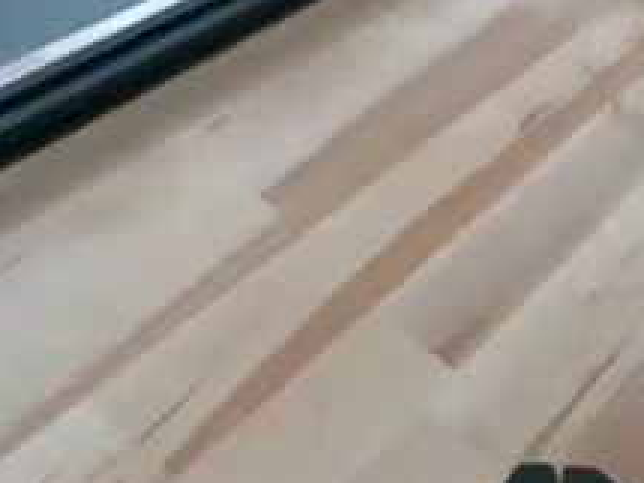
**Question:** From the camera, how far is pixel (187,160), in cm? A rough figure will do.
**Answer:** 43

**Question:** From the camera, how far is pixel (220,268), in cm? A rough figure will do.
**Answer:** 40

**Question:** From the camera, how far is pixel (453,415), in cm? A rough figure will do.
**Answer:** 38

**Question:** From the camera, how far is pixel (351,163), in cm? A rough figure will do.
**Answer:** 45

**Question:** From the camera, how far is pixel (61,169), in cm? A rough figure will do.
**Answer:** 42

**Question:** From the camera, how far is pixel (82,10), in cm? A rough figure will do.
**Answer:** 175

